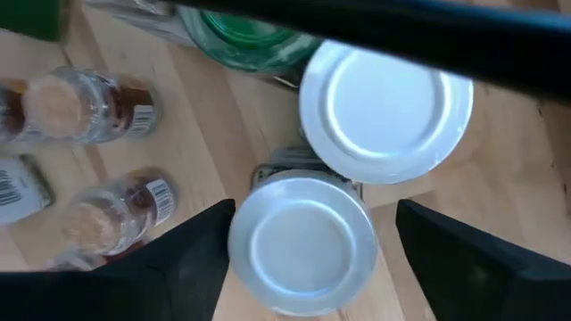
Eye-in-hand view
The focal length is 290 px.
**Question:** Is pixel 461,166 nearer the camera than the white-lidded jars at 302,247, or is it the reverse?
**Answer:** the white-lidded jars at 302,247

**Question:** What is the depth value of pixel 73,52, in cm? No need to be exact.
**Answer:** 19 cm

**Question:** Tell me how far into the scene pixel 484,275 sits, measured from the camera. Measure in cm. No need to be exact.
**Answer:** 6 cm

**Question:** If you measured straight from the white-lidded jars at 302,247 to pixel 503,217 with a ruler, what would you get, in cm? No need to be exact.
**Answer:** 16 cm

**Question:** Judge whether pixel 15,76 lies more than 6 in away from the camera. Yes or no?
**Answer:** yes

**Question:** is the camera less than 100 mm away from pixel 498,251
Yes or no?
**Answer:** yes

